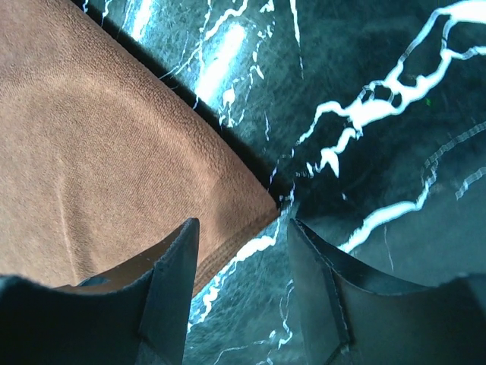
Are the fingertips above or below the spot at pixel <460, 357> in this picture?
Above.
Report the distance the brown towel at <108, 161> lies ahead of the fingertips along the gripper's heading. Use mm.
52 mm.
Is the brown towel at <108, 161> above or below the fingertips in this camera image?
Above.
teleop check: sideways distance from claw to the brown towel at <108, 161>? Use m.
Left by 0.085 m.
